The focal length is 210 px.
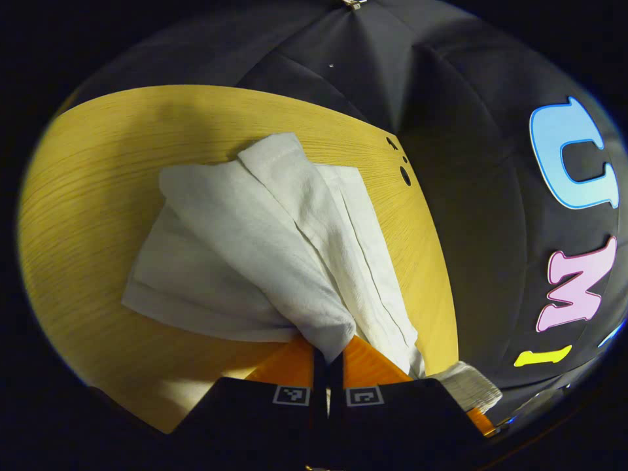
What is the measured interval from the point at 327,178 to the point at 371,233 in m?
0.091

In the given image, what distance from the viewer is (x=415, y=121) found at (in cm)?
47.4

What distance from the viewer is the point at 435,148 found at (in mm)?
467

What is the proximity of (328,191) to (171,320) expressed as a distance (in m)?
0.165

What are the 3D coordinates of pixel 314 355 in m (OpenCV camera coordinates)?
(-0.001, 0.069, 0.091)

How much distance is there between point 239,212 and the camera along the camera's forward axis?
0.122 m

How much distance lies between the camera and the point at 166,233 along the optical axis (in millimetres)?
94

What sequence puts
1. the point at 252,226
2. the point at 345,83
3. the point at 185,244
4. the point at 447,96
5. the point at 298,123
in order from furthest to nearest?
the point at 345,83
the point at 447,96
the point at 298,123
the point at 252,226
the point at 185,244

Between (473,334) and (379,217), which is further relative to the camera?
(473,334)

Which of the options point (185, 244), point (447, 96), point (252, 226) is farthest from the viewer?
point (447, 96)

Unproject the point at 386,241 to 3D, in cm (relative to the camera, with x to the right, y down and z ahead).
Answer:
(9.6, 0.9, 26.7)

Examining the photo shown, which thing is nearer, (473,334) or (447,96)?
(447,96)

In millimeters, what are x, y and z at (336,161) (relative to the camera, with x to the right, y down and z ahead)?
(25, -98, 231)

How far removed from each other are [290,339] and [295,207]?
0.341 feet

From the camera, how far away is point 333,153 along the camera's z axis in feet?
0.762

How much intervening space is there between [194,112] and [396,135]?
0.631m

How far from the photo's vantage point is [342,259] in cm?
17.1

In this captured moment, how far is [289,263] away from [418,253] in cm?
32.5

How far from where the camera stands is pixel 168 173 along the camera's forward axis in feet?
0.311

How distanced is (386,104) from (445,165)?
27.6 cm

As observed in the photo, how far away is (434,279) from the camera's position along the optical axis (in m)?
0.419

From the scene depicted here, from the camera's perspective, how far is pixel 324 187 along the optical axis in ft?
0.585

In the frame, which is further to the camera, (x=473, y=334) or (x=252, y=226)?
(x=473, y=334)
